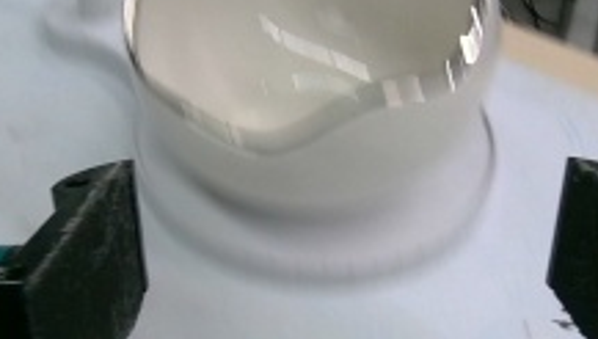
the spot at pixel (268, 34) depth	27 cm.
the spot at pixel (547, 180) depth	29 cm.
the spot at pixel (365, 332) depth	22 cm.
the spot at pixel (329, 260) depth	23 cm.
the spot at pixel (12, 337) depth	7 cm.
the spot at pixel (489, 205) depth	27 cm.
